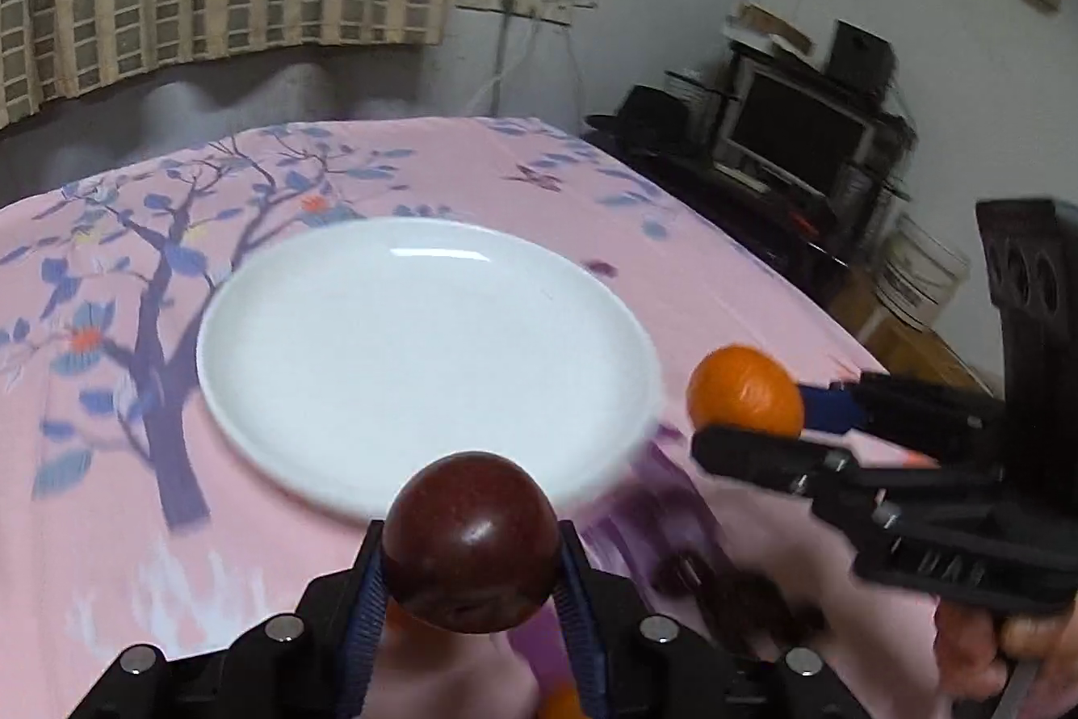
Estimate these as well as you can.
Pulling a string tight with the dark red plum at 472,540 as the anchor and the monitor at 791,124 as the far end, which way does it stretch in the image, right or left? right
If two balls were rolled at equal speed straight from the camera, one to the dark red plum at 472,540 and one to the monitor at 791,124, which object would be hit first, the monitor at 791,124 or the dark red plum at 472,540? the dark red plum
If y increases upward from the bottom of the image, is the y of the dark red plum at 472,540 minus the y of the monitor at 791,124 negative or positive? negative
Would the monitor at 791,124 take up less of the picture if it were relocated to the dark red plum at 472,540's position? no
If the image were flipped so that up becomes down, which side of the monitor at 791,124 would the dark red plum at 472,540 be on, left or right? left
